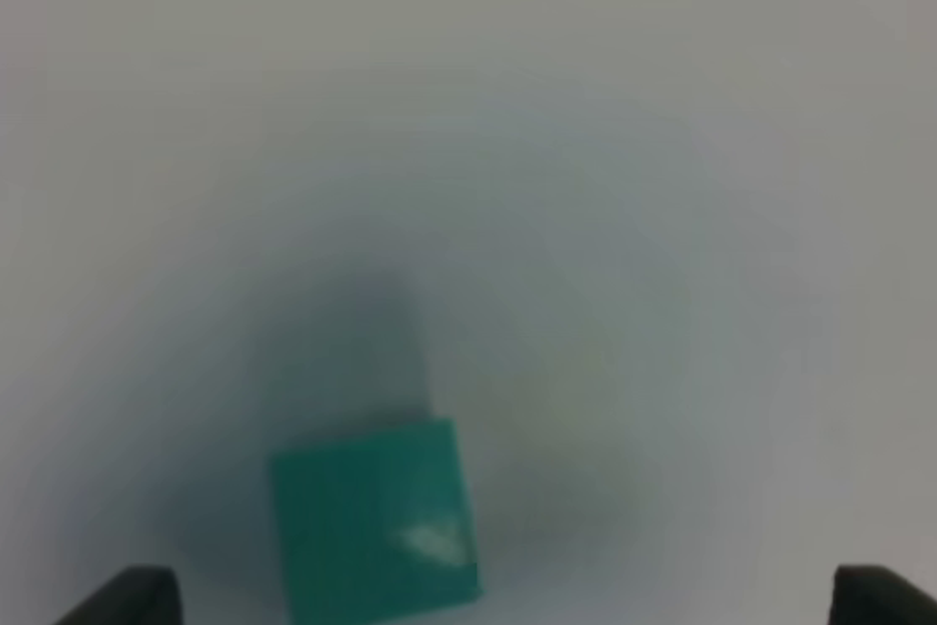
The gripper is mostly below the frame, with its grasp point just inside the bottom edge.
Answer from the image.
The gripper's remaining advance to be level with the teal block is 3.3 inches.
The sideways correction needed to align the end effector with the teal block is 1.1 inches to the left.
